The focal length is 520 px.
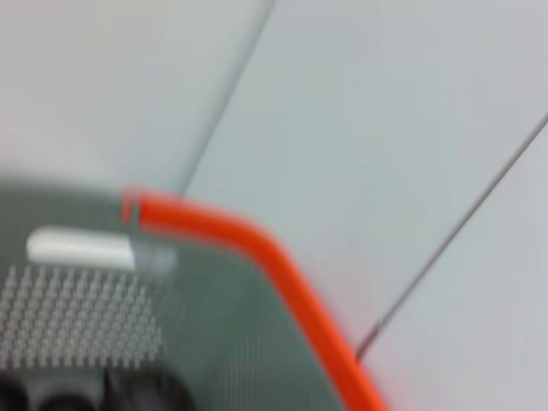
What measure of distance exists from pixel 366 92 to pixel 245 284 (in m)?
0.187

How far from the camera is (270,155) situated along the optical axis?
538mm

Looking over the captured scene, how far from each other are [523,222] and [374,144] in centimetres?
14.1

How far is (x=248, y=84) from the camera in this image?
605 millimetres

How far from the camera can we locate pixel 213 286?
1.438ft

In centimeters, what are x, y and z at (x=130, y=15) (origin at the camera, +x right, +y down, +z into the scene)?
(-16.0, -20.8, 56.4)

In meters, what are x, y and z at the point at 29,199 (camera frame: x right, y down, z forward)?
(-0.161, -0.006, 0.338)

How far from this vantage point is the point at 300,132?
50.0cm

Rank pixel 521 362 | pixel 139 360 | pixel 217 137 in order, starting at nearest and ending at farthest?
pixel 521 362
pixel 139 360
pixel 217 137

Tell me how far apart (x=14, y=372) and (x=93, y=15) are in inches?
14.25

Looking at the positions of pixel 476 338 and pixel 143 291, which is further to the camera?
pixel 143 291

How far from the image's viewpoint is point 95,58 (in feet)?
1.905

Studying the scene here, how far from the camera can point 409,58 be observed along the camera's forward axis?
39.2 centimetres

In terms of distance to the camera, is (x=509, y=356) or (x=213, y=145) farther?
(x=213, y=145)

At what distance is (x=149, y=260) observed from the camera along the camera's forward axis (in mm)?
411

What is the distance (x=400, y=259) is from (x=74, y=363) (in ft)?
0.926

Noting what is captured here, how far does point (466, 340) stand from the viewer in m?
0.309

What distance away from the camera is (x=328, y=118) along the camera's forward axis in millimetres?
464

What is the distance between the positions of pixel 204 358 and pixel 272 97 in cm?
27.5

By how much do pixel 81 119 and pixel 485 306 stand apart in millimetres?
503

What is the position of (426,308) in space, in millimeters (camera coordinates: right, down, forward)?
(95, 65, 335)

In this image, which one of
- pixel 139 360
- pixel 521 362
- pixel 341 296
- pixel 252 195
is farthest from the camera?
pixel 252 195

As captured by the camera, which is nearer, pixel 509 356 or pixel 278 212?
pixel 509 356
